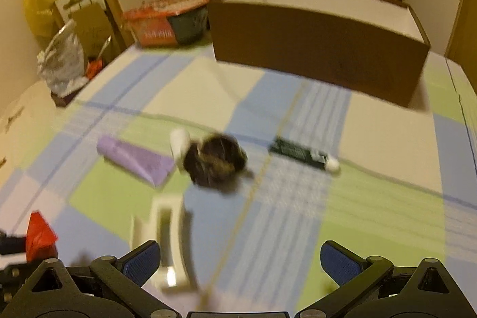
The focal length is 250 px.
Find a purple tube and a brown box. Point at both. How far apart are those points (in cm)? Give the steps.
Purple tube: at (152, 166), depth ≈ 28.2 cm
Brown box: at (356, 40), depth ≈ 28.0 cm
Difference in the image plane ≈ 31.4 cm
Depth difference = 28.2 − 28.0 = 0.2 cm
Distance = √(difference in the image plane² + depth difference²) = √(31.4² + 0.2²) = 31.4 cm
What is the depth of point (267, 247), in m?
0.227
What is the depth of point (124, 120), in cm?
35.6
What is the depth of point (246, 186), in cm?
26.8
